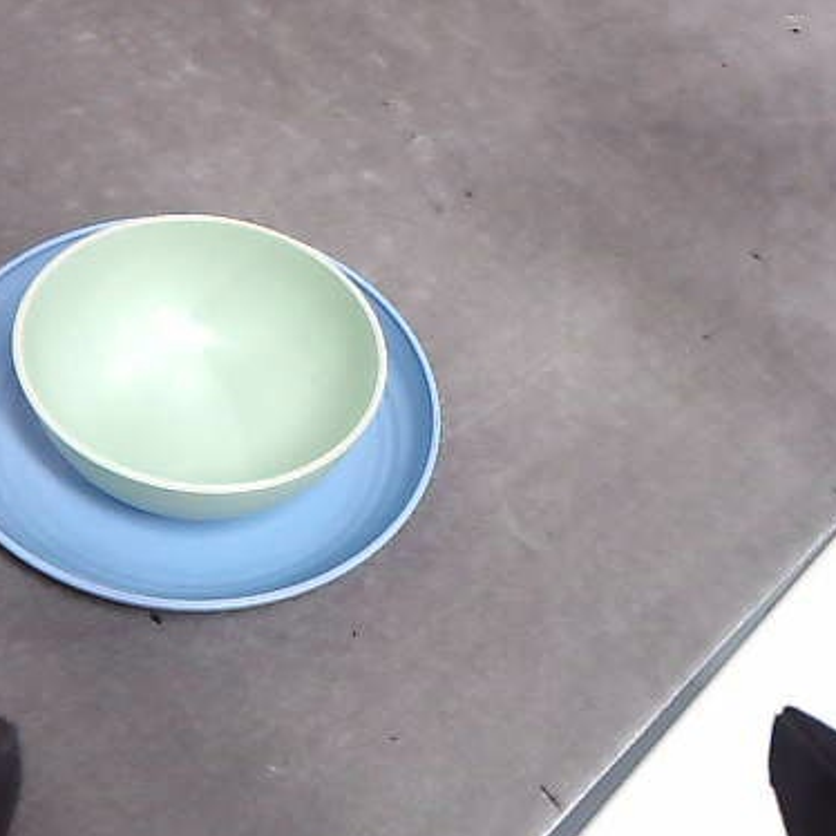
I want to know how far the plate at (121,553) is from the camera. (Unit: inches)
15.1 inches
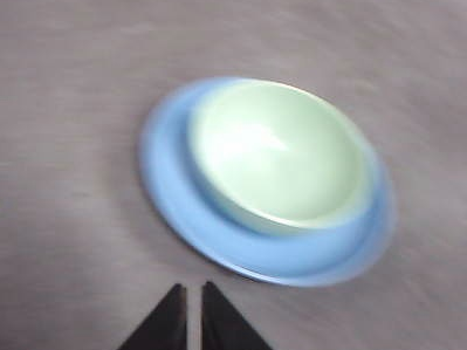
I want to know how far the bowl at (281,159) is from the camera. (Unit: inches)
18.1 inches
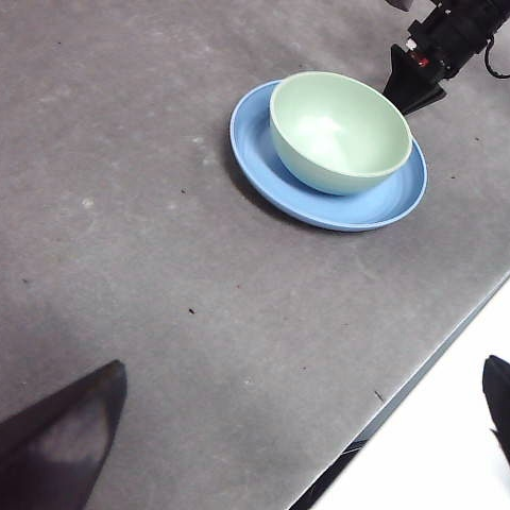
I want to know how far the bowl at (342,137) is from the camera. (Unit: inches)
20.3 inches
